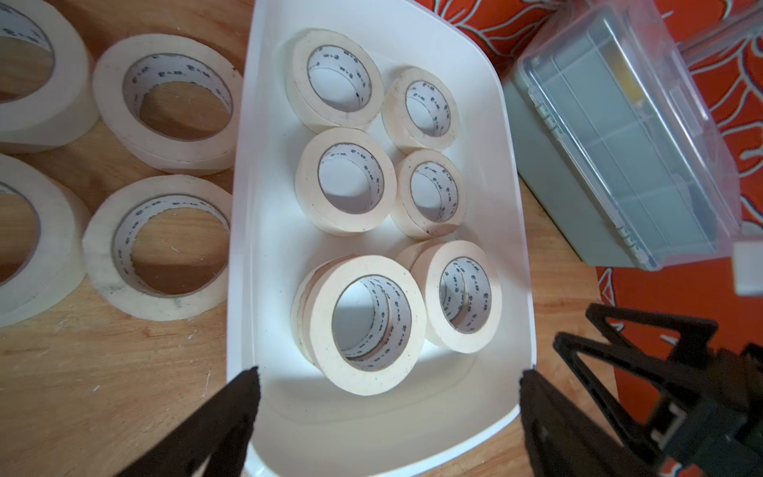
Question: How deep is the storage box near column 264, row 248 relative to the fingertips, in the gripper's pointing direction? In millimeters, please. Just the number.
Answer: 177

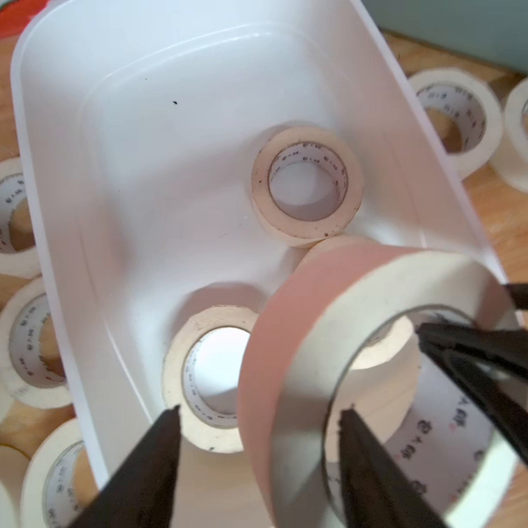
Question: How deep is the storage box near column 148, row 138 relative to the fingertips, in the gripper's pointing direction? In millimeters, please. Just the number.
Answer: 305

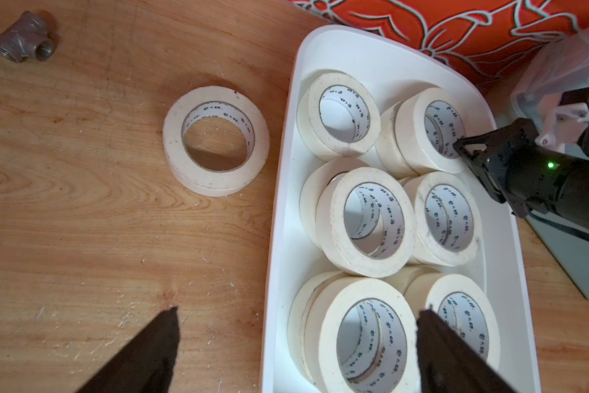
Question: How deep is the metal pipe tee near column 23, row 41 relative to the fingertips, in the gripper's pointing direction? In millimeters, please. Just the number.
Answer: 240

